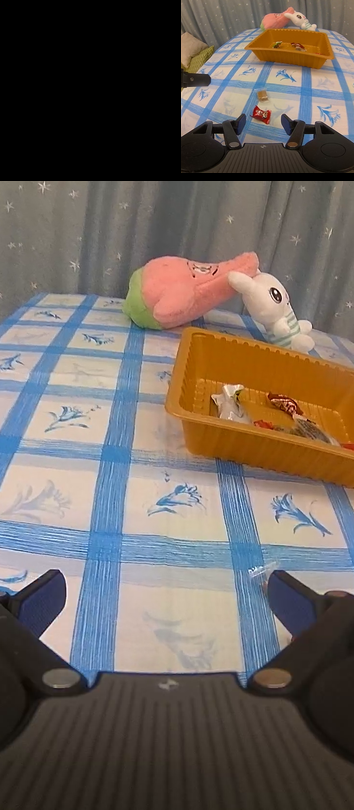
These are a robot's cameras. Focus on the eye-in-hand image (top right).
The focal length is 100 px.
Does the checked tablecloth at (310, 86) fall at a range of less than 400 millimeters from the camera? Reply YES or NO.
YES
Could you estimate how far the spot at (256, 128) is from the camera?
182 millimeters
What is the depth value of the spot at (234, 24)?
798 millimeters
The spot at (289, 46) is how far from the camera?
394 millimeters
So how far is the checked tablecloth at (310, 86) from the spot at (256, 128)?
161 millimeters
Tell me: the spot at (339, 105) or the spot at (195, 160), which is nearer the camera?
The spot at (195, 160)
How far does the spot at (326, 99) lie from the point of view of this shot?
202 millimeters
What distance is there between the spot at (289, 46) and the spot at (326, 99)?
279 millimeters
